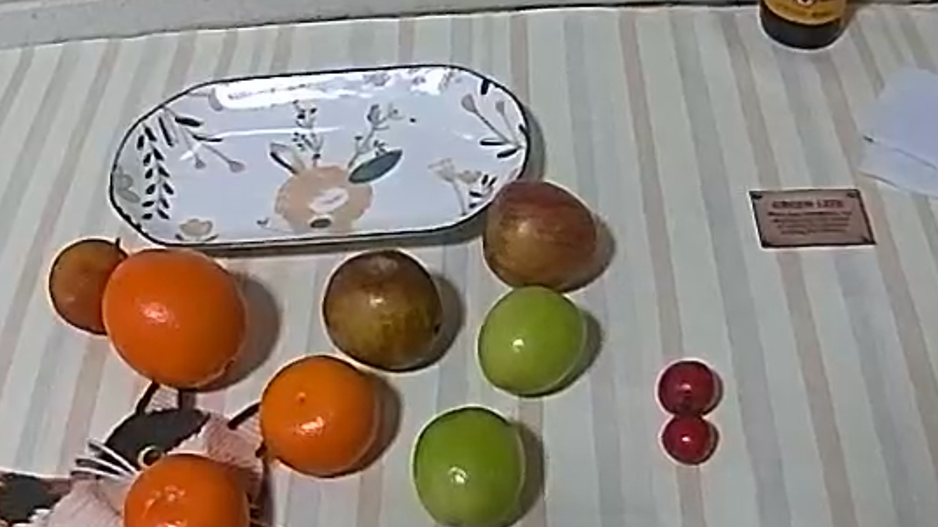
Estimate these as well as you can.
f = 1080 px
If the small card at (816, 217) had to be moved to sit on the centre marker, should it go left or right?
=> left
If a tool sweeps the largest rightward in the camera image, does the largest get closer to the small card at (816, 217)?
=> yes
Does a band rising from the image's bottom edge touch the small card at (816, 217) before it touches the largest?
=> no
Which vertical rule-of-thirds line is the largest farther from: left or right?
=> right
